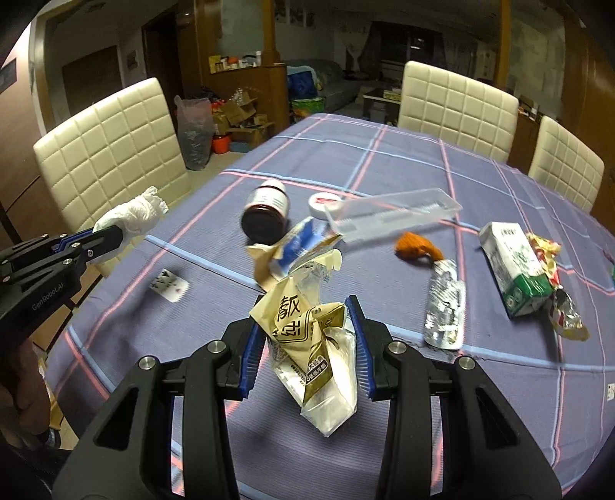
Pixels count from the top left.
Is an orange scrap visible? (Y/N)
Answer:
Y
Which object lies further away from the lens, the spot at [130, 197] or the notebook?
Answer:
This photo doesn't show any notebook.
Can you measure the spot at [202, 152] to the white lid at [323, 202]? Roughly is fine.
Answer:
2180 mm
